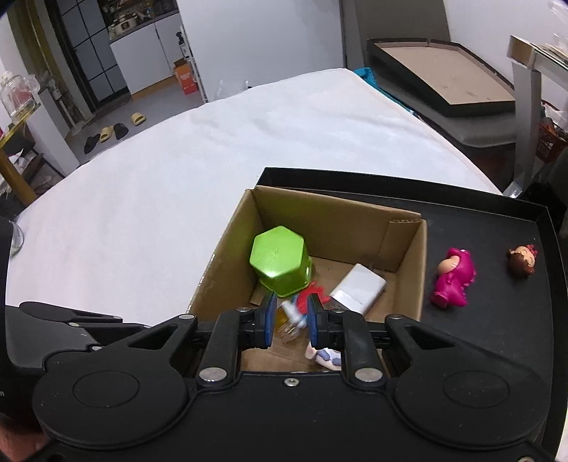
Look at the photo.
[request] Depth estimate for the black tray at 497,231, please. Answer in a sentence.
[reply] Looking through the camera, the black tray at 497,231 is about 27.8 cm away.
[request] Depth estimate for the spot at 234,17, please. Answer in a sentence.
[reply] Looking through the camera, the spot at 234,17 is about 109.3 cm away.
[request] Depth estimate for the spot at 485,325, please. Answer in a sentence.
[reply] Looking through the camera, the spot at 485,325 is about 22.2 cm away.
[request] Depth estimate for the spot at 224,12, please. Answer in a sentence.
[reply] Looking through the camera, the spot at 224,12 is about 105.2 cm away.
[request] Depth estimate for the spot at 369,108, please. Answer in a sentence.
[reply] Looking through the camera, the spot at 369,108 is about 48.6 cm away.
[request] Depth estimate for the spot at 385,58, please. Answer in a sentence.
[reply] Looking through the camera, the spot at 385,58 is about 57.1 cm away.
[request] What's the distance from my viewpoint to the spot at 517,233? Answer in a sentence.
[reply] The depth of the spot at 517,233 is 27.0 cm.
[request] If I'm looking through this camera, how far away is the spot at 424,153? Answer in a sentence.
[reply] The picture puts the spot at 424,153 at a depth of 38.6 cm.
